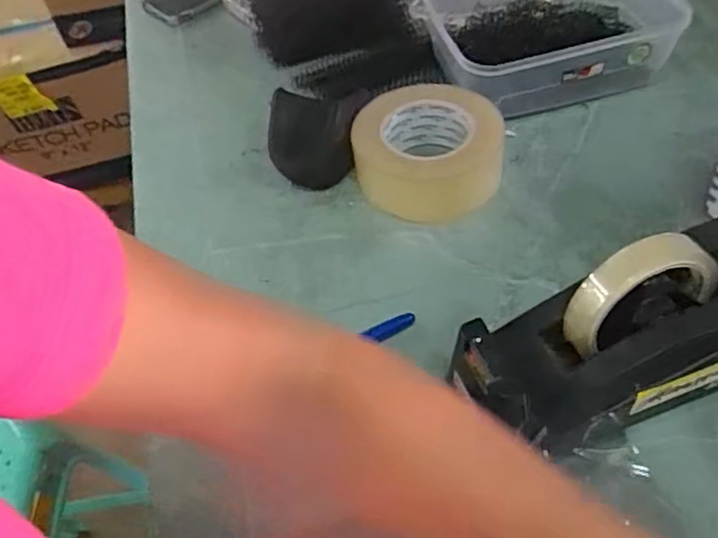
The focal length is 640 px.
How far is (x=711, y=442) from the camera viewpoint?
0.408 meters

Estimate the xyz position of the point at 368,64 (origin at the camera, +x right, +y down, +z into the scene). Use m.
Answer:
(0.012, -0.233, 0.737)

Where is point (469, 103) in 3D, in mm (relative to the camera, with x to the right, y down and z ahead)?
(100, -149, 578)

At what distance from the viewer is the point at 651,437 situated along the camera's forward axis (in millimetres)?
413

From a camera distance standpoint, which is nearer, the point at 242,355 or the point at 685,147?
the point at 242,355

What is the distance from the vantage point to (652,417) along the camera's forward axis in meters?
0.419

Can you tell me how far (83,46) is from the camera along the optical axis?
5.016 ft

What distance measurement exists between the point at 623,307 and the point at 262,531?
25.8 centimetres

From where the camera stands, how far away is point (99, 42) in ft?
4.929

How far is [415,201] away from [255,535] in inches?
11.50

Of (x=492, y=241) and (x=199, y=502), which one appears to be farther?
(x=492, y=241)

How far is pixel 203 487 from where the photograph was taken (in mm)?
420

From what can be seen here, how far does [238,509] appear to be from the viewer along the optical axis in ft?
1.337

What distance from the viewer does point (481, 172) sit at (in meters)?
0.512

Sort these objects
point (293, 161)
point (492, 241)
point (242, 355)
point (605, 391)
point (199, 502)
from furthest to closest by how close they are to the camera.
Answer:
1. point (293, 161)
2. point (492, 241)
3. point (199, 502)
4. point (605, 391)
5. point (242, 355)

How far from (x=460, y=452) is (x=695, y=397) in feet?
0.845

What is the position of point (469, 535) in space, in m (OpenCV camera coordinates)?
(0.046, 0.111, 0.259)

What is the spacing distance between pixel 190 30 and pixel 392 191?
0.420 meters

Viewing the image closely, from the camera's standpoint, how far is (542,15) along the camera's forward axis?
2.234ft

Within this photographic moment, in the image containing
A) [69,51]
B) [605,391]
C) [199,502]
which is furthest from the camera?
[69,51]

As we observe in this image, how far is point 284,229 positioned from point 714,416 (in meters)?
0.368

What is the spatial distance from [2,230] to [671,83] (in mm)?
664
